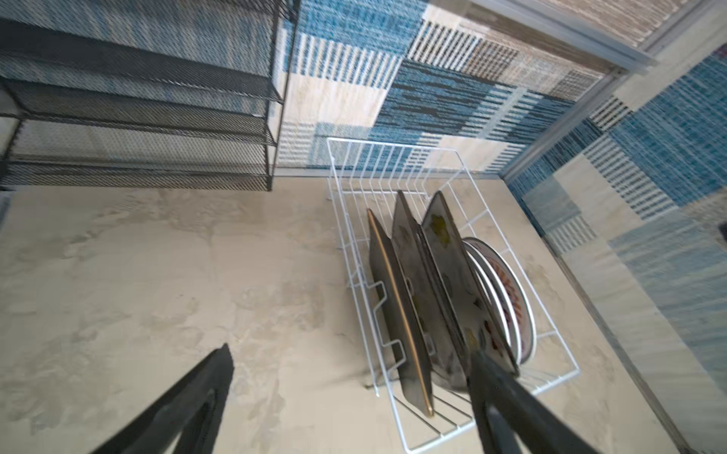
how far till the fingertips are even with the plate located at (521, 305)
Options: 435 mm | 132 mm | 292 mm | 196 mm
196 mm

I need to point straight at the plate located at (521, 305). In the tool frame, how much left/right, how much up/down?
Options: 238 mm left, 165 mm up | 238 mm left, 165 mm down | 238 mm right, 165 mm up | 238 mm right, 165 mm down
238 mm right, 165 mm down

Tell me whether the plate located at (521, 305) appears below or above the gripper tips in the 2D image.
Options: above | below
above

